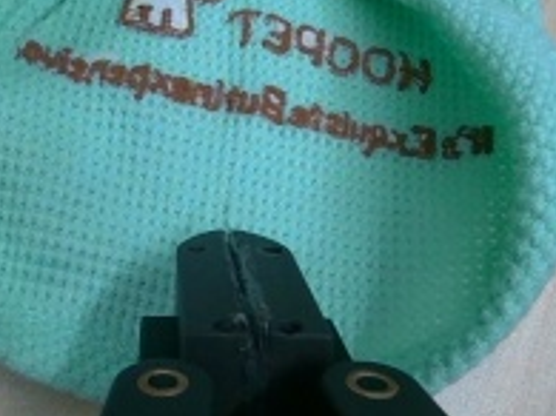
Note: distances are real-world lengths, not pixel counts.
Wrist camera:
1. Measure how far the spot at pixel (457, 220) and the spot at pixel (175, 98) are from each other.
about 51 millimeters
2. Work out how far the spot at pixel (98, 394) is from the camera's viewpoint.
about 83 millimeters
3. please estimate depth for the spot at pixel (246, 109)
about 107 millimeters
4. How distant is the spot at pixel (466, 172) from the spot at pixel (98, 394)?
about 71 millimeters
